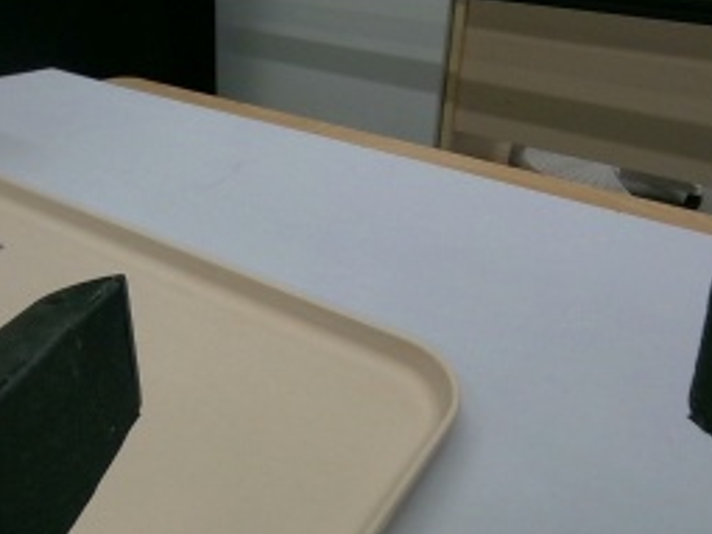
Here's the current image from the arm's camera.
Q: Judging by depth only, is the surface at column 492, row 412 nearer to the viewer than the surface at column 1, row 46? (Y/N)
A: Y
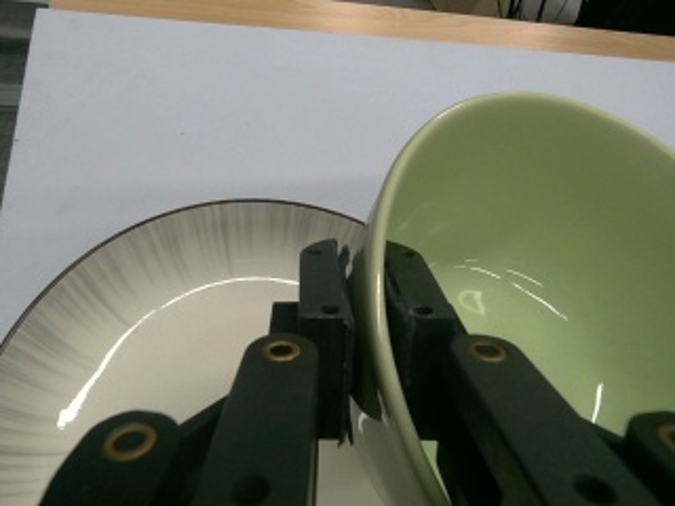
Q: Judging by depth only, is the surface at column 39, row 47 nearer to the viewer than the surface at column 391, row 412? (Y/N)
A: N
